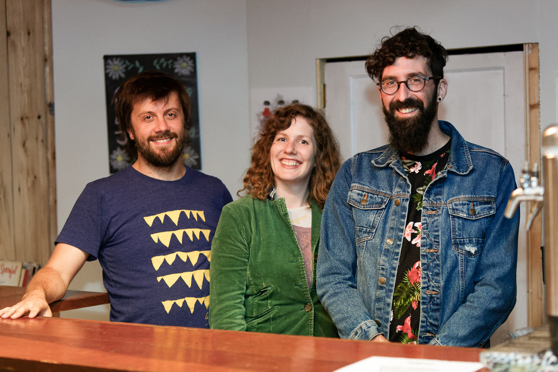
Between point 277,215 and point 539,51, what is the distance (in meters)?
1.79

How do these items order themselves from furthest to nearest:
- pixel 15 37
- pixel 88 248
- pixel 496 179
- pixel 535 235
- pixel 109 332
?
1. pixel 15 37
2. pixel 535 235
3. pixel 88 248
4. pixel 496 179
5. pixel 109 332

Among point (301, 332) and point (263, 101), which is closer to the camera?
point (301, 332)

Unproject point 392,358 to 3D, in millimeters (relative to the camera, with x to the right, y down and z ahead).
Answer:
(224, 341, 985)

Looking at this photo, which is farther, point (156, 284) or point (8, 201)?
point (8, 201)

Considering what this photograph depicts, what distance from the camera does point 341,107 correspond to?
10.1 feet

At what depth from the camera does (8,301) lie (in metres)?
1.91

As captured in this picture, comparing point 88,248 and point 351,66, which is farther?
point 351,66

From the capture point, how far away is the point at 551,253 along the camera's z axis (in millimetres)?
867

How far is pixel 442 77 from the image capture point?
1.84m

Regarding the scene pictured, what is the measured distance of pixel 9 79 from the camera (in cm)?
337

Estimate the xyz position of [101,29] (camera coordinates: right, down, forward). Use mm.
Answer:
(-1164, -1023, 3270)

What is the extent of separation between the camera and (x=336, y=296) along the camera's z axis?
1692 millimetres

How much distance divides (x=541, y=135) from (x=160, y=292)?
2144 mm

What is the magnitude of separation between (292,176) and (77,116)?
77.4 inches

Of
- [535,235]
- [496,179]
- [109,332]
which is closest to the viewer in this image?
[109,332]

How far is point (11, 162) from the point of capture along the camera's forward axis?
134 inches

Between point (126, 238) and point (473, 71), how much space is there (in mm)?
2095

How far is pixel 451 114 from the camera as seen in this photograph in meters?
2.88

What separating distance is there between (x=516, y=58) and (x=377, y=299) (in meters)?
1.81

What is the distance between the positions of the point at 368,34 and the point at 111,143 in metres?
1.77

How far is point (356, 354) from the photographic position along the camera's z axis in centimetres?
102

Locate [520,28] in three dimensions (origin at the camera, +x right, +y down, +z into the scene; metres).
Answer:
(1.31, -0.85, 2.70)
